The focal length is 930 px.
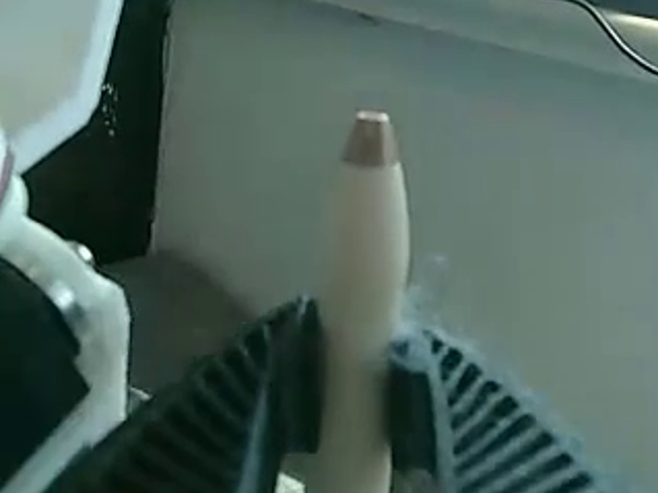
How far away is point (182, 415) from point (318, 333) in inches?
1.00

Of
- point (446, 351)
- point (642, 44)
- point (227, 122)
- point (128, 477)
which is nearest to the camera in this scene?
point (128, 477)

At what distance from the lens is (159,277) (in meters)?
0.770

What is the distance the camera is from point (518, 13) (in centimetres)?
45.6

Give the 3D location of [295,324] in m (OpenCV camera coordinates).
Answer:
(-0.004, 0.010, 0.125)

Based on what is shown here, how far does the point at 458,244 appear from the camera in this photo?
566mm

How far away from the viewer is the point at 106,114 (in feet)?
2.453

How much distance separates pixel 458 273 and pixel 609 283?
0.105 metres

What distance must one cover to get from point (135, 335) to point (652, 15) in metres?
0.422

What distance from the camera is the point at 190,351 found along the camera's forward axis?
2.166 ft

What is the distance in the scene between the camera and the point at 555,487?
3.74 inches

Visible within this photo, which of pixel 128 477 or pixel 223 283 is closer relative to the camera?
pixel 128 477

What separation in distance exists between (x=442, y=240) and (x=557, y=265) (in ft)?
0.279

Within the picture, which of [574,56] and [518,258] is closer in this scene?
[574,56]

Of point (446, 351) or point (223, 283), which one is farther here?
point (223, 283)

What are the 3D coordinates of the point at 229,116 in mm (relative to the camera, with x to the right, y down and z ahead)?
(-75, -99, 711)

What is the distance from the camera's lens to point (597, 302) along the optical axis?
1.644 feet

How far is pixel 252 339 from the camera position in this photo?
0.122 meters

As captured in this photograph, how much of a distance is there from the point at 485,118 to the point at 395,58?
79 mm

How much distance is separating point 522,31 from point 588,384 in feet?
0.654

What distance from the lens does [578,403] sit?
522mm

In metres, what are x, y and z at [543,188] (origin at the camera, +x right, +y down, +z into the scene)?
(0.120, -0.032, 0.512)

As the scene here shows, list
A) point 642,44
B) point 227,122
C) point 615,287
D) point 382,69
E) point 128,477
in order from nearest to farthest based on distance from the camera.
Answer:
1. point 128,477
2. point 642,44
3. point 615,287
4. point 382,69
5. point 227,122
